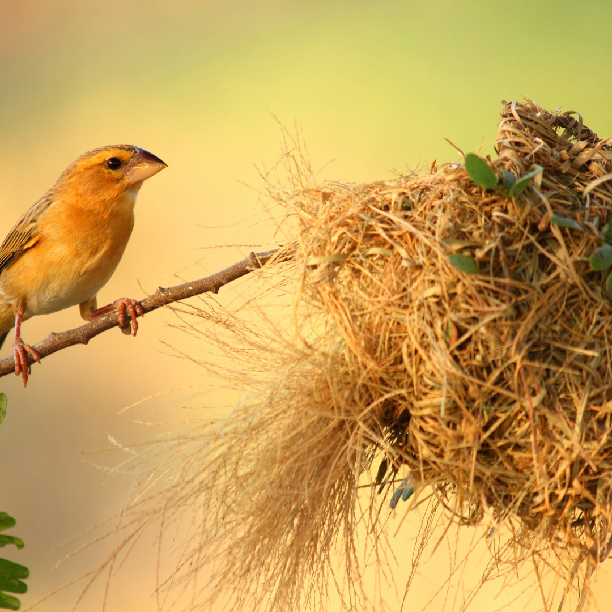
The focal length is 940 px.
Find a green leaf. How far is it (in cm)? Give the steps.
Location: (524, 182)
Edge pixels: (509, 195), (541, 166)
Apparent size = √((541 − 509)² + (195 − 166)²) = 43 px
Actual size ≈ 1.3 cm
Depth = focal length × actual size ÷ apparent size = 940 × 1.3 ÷ 43 = 28.4 cm
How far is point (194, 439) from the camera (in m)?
0.319
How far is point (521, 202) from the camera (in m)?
0.286
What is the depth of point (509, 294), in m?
0.282
